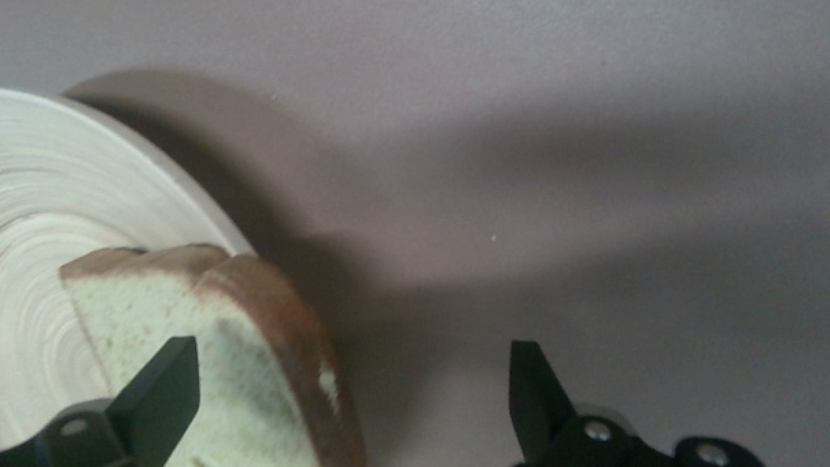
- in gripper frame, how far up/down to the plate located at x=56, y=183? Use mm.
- Up: 42 mm
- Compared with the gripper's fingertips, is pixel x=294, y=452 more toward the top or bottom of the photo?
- Bottom
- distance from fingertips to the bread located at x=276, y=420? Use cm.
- Approx. 3.4 cm
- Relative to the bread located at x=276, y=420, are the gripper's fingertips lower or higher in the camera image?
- Higher
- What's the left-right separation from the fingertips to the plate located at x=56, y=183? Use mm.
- Left: 138 mm
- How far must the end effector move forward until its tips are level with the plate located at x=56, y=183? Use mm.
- Approx. 76 mm
